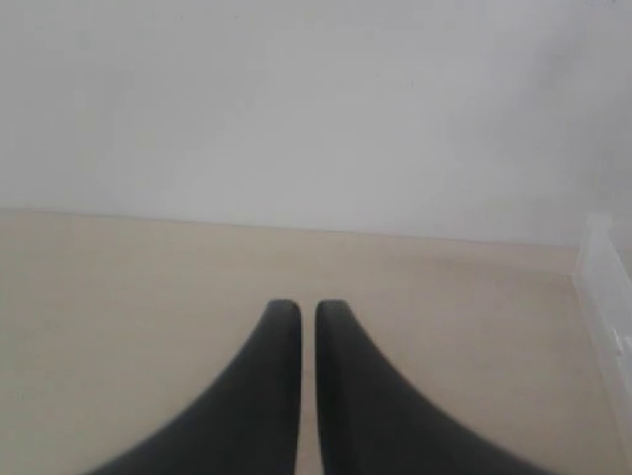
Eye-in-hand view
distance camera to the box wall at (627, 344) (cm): 50.2
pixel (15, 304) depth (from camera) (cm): 53.4
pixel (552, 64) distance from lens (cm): 55.9
